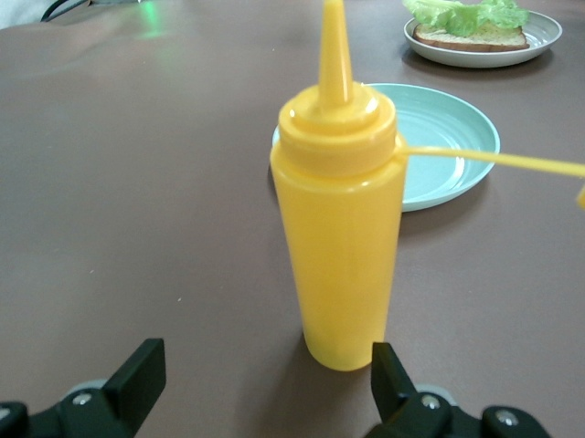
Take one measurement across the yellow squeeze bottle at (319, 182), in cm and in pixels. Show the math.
True size ≈ 4.3 cm
Edge pixels: (273, 177), (402, 192)
Size in the image = sqrt((402 - 273)^2 + (192 - 177)^2) = 130 px
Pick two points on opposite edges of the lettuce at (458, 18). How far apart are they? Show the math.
True size ≈ 14.2 cm
Edge pixels: (416, 18), (527, 18)
Size in the image = 527 - 416 = 111 px
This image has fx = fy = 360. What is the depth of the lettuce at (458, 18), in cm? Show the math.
Distance from the camera = focal length * true size / size in the image = 360 * 14.2 / 111 = 46.1 cm
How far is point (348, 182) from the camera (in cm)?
10.5
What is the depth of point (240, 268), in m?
0.259
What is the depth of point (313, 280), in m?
0.147
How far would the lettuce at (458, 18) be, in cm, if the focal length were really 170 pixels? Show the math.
Distance from the camera = focal length * true size / size in the image = 170 * 14.2 / 111 = 21.7 cm
